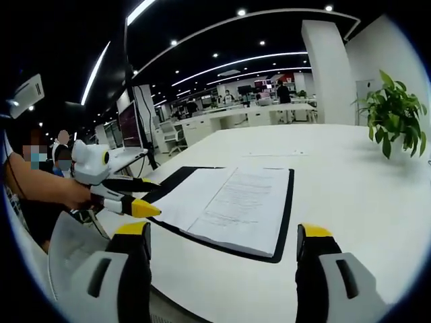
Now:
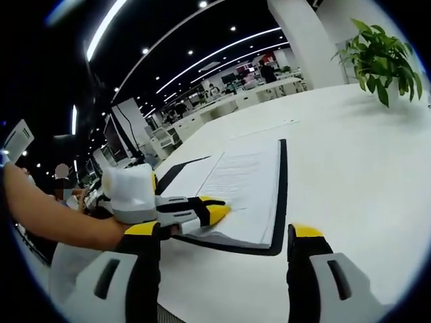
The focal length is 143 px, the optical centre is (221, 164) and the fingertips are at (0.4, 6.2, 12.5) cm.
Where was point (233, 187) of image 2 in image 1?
[244, 202]
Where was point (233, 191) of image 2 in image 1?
[244, 206]
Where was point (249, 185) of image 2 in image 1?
[259, 204]
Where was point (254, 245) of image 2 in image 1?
[259, 253]
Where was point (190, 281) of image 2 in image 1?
[197, 276]
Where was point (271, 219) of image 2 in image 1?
[276, 235]
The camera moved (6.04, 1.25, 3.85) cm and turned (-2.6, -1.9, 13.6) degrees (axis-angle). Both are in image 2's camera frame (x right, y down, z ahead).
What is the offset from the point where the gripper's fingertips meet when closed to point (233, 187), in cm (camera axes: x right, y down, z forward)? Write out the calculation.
In image 1: (244, 202)
Lens distortion: too large to triangulate
Estimated depth ≈ 29.0 cm
Right of the camera = (x - centre x) * depth / focal length = (233 - 221) * 29.0 / 143 = 2.4 cm
Down from the camera = (y - centre y) * depth / focal length = (187 - 164) * 29.0 / 143 = 4.7 cm
From the fingertips = (right, down, depth) - fingertips = (2.4, 4.7, 29.0) - (0.4, 6.2, 12.5) = (2.0, -1.5, 16.5) cm
Between the fingers? no
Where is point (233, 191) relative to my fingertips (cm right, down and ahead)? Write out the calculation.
In image 1: (244, 206)
Lens distortion: too large to triangulate
Estimated depth ≈ 27.8 cm
Right of the camera = (x - centre x) * depth / focal length = (233 - 221) * 27.8 / 143 = 2.3 cm
Down from the camera = (y - centre y) * depth / focal length = (191 - 164) * 27.8 / 143 = 5.2 cm
From the fingertips = (right, down, depth) - fingertips = (2.3, 5.2, 27.8) - (0.4, 6.2, 12.5) = (1.9, -1.0, 15.3) cm
Between the fingers? no
